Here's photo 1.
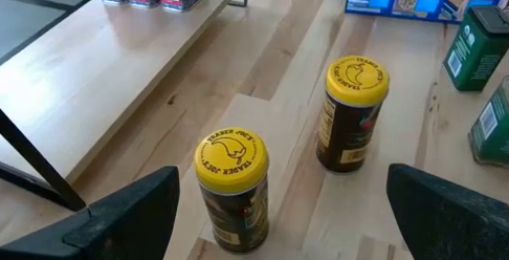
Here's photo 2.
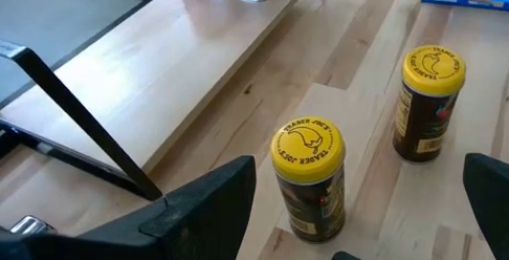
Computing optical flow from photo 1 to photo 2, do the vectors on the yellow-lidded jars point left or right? Right.
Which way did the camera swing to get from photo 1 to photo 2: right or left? Left.
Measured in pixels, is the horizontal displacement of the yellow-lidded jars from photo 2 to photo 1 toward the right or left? Left.
